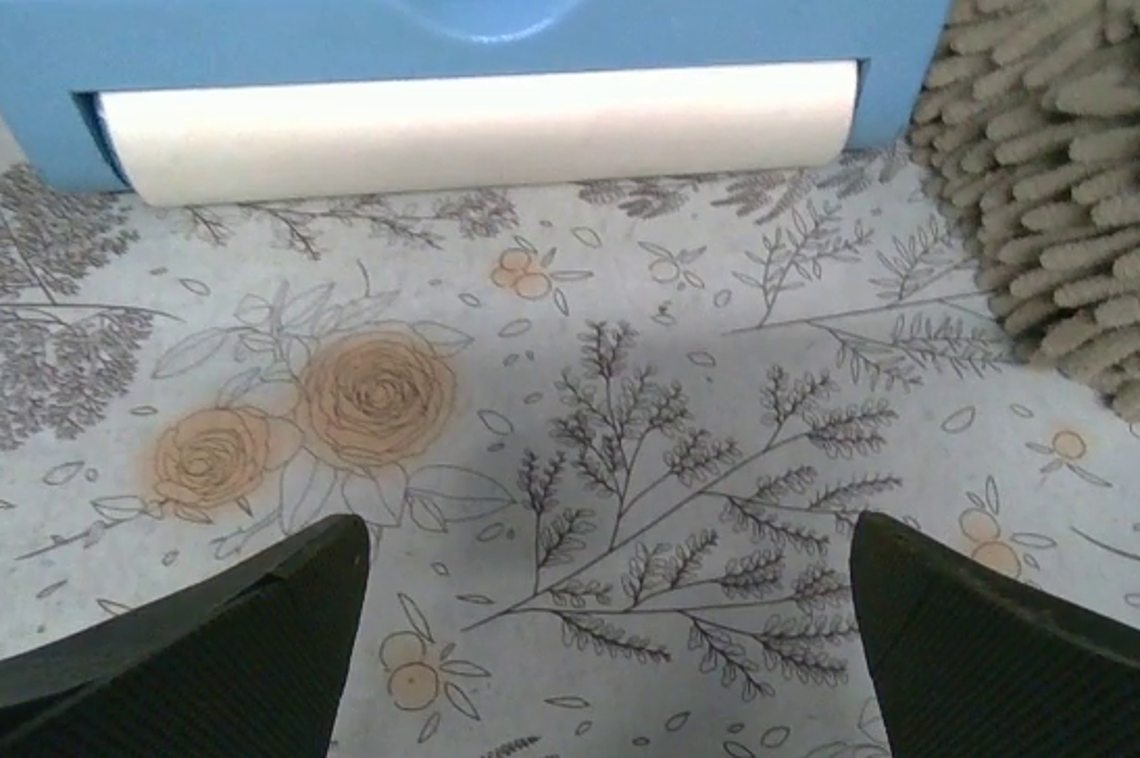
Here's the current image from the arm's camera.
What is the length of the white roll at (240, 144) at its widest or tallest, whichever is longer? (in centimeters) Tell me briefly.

The estimated length of the white roll at (240, 144) is 17 cm.

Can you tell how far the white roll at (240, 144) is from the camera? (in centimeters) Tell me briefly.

Relative to the camera, the white roll at (240, 144) sits at a depth of 18 cm.

